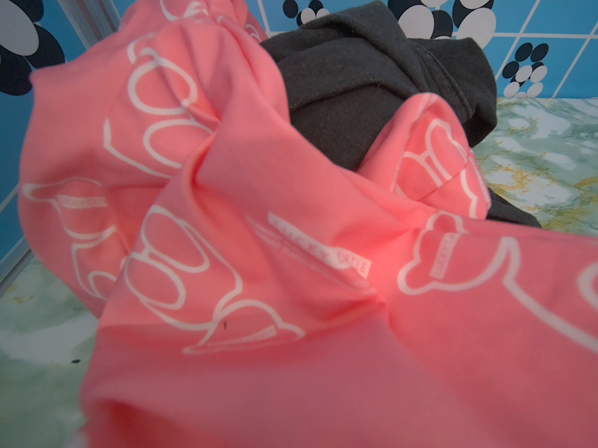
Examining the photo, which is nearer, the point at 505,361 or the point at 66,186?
the point at 505,361

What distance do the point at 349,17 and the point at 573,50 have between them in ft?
1.575

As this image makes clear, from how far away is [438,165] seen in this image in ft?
0.283

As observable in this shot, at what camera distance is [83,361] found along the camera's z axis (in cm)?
17.8

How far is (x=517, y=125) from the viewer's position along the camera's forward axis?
296 mm

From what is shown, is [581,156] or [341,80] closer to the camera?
[341,80]

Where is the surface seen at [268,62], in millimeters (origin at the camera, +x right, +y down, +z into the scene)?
(-10, -53, 87)

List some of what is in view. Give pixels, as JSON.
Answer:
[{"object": "pink cloth", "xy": [269, 232]}]

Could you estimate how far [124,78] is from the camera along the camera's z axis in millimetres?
93

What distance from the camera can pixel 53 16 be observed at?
31.9 cm

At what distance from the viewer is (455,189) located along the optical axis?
86 millimetres

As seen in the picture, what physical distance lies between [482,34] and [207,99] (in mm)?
443

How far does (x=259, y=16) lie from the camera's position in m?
0.343

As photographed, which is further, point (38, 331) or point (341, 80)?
point (38, 331)

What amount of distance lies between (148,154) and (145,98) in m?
0.018

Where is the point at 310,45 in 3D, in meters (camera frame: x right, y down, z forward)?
(0.006, -0.080, 0.116)

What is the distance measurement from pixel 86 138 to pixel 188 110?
0.037 m

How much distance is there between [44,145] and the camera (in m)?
0.097
